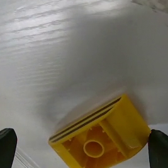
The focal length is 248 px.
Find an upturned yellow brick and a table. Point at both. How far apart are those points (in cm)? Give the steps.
Upturned yellow brick: at (99, 137), depth ≈ 14.9 cm
Table: at (74, 30), depth ≈ 14.4 cm
Difference across the image ≈ 6.5 cm
Depth difference = 14.9 − 14.4 = 0.5 cm
Total distance = √(difference across the image² + depth difference²) = √(6.5² + 0.5²) = 6.5 cm
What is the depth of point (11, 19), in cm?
14.8
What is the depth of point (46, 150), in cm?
18.9
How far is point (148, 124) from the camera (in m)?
0.162
